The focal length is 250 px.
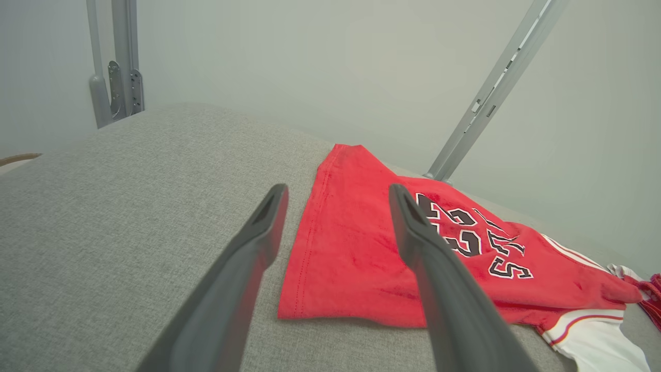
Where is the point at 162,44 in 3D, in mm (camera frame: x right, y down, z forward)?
(-482, -385, 707)

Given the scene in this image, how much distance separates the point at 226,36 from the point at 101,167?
563 millimetres

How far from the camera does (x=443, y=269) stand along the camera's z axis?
68mm

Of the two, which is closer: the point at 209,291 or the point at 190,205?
the point at 209,291

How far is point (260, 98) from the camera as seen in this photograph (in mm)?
758

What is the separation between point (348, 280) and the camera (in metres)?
0.22

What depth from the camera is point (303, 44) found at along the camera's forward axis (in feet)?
2.19

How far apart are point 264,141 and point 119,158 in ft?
0.60

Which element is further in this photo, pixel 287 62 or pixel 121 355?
pixel 287 62

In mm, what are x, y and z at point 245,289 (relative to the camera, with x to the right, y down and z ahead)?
(-23, 30, 67)

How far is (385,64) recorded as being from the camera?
66.9 centimetres

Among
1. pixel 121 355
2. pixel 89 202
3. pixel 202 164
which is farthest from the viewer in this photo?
pixel 202 164

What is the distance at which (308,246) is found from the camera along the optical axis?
0.24 m

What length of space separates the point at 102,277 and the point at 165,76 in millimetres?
772

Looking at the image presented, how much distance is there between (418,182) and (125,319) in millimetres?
377

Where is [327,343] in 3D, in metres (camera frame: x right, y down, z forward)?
(-0.002, 0.127, 0.190)

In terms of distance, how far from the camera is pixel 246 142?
1.231ft

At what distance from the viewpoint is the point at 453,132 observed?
29.26 inches

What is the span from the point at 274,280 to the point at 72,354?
5.28 inches

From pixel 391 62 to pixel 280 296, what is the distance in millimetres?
645

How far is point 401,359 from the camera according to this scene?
0.644 ft

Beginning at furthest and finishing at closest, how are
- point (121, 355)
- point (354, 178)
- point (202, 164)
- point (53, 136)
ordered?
1. point (53, 136)
2. point (354, 178)
3. point (202, 164)
4. point (121, 355)

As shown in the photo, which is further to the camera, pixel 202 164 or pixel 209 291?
pixel 202 164
